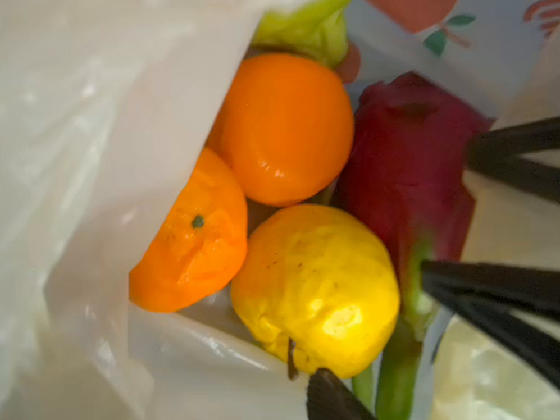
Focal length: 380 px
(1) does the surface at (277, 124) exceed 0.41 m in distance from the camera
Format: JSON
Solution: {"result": false}
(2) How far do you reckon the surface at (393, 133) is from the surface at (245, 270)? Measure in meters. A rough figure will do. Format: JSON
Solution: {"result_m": 0.11}
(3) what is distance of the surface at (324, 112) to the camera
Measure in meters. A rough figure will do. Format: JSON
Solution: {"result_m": 0.20}
